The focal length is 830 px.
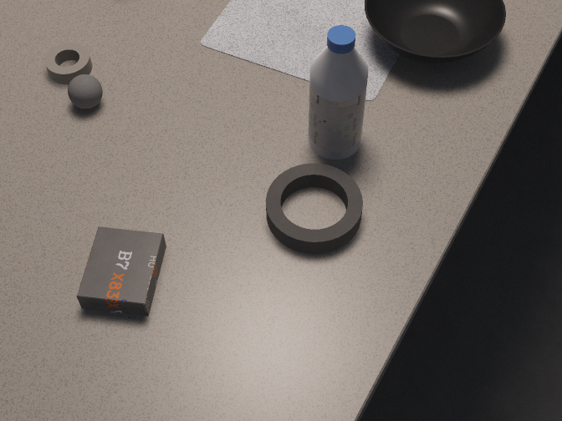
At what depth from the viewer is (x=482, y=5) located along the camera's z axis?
110.8 centimetres

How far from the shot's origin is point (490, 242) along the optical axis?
1729mm

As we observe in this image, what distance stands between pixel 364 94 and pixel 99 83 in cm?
33.7

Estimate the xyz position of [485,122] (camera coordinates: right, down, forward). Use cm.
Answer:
(25.3, -10.9, 103.0)

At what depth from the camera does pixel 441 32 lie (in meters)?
1.115

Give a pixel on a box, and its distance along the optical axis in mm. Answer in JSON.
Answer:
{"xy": [122, 271], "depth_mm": 880}

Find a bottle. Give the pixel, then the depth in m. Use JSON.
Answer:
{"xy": [337, 96], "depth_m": 0.908}

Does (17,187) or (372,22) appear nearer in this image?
(17,187)

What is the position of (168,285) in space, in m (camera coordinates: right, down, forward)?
(-0.122, 0.081, 0.901)

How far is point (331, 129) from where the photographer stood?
95.5 centimetres

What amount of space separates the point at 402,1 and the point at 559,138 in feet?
2.940

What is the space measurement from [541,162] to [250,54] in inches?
38.49

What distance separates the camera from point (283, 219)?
92.0 cm

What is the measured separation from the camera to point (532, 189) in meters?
1.807

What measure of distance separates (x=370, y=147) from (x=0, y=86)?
48.5 centimetres

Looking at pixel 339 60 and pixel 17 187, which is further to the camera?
pixel 17 187

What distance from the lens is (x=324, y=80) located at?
0.901m

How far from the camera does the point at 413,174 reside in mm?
985
